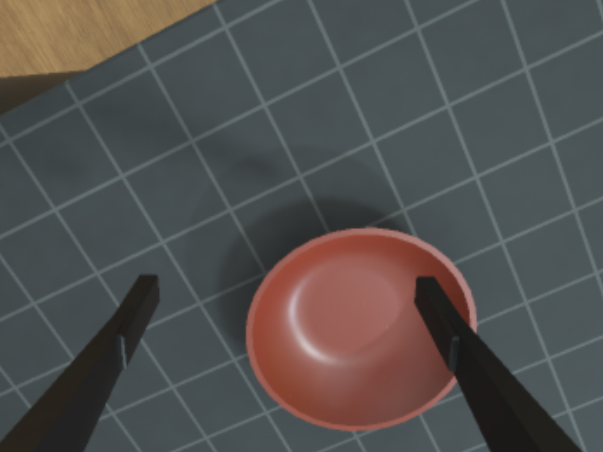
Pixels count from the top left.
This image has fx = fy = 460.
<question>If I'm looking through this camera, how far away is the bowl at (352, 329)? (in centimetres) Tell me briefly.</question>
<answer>The bowl at (352, 329) has a depth from the camera of 24.9 cm.</answer>
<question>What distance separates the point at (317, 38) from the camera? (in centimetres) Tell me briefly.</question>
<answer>The camera is separated from the point at (317, 38) by 19.9 cm.</answer>
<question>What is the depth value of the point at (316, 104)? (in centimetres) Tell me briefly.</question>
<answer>Relative to the camera, the point at (316, 104) sits at a depth of 21.0 cm.</answer>
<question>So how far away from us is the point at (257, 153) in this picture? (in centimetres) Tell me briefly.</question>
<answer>The range from the camera to the point at (257, 153) is 21.7 cm.</answer>
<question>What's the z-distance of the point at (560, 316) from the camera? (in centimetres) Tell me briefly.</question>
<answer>In this image, the depth of the point at (560, 316) is roughly 25.7 cm.</answer>
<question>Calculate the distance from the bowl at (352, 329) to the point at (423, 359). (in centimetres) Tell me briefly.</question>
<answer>The distance separating the bowl at (352, 329) and the point at (423, 359) is roughly 3.8 cm.</answer>
